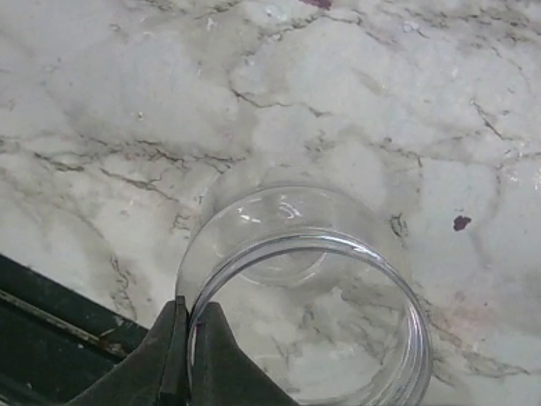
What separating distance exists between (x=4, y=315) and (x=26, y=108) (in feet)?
0.426

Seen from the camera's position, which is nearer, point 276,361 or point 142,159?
point 142,159

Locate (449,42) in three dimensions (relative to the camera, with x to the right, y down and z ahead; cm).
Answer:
(8.9, -8.1, 28.8)

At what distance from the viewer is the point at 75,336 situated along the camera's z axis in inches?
12.80

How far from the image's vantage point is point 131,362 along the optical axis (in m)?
0.097

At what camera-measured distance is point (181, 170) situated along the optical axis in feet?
0.994

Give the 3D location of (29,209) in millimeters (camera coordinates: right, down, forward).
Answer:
(-143, 3, 309)

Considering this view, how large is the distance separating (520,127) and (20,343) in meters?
0.316

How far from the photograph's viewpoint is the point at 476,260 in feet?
1.004

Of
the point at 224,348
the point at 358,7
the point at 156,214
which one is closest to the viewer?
the point at 224,348

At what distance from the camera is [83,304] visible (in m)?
0.321

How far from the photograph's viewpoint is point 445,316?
0.312 meters

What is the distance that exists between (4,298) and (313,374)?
19.8 centimetres

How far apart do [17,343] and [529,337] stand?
306 millimetres

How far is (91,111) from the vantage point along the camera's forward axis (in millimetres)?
299

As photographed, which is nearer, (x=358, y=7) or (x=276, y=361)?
(x=358, y=7)

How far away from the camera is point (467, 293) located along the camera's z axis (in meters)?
0.309

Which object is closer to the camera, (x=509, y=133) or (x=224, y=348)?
(x=224, y=348)

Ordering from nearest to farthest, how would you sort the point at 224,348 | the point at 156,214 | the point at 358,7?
the point at 224,348
the point at 358,7
the point at 156,214

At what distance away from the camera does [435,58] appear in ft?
0.951

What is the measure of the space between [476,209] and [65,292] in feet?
0.795

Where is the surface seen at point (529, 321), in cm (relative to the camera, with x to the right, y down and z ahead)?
(14.4, 6.6, 31.1)

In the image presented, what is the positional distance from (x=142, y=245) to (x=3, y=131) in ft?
0.340
